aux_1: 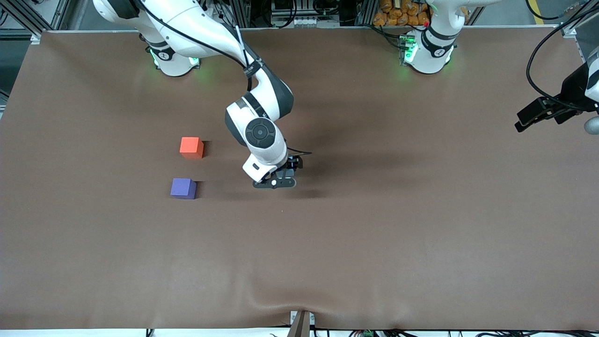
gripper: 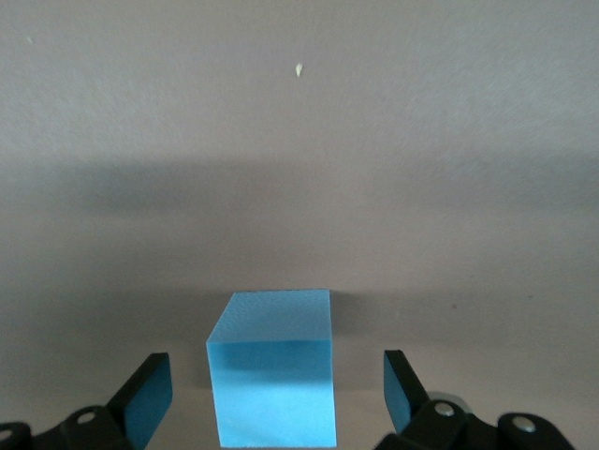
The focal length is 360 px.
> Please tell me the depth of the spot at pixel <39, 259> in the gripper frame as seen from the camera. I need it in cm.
Roughly 23 centimeters.
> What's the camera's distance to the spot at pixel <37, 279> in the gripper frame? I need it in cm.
Roughly 23 centimeters.
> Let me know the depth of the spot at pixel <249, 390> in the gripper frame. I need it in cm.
Roughly 17 centimeters.
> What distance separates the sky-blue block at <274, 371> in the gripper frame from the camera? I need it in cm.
Roughly 16 centimeters.
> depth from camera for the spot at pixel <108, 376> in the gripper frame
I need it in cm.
Roughly 25 centimeters.
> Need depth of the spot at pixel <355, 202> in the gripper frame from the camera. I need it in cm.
Roughly 21 centimeters.
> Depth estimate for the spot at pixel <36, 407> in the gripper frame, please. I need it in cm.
Roughly 26 centimeters.
